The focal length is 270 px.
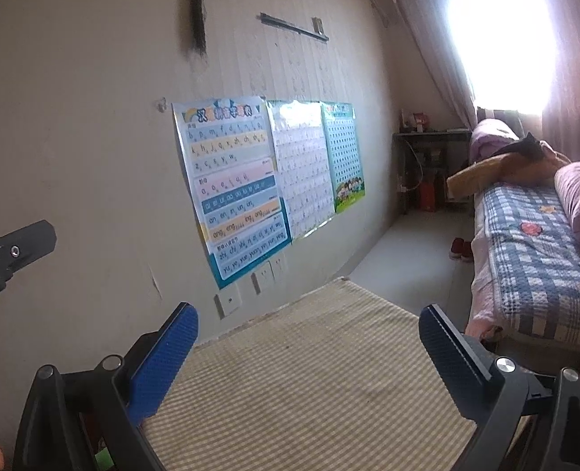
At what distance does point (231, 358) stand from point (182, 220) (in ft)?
1.372

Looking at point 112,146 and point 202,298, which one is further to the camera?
point 202,298

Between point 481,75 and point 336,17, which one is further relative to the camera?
point 481,75

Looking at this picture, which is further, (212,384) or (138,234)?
(138,234)

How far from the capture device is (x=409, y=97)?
7.350 feet

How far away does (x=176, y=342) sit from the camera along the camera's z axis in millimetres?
92

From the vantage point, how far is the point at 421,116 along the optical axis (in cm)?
222.5

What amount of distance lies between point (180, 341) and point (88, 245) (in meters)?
0.603

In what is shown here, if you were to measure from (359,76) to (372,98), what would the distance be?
0.236 metres

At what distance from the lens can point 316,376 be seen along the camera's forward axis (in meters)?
0.402

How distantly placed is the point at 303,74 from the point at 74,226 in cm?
109.2

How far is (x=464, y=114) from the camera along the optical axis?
193.0 centimetres

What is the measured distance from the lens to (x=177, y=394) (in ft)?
1.288

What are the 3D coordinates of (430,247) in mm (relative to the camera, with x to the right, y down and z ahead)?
(939, 81, 1662)

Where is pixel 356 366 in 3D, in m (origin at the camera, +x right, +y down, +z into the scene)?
(0.106, 0.215, 0.402)

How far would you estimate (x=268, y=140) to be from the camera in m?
0.971

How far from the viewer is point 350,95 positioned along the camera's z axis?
1473 mm
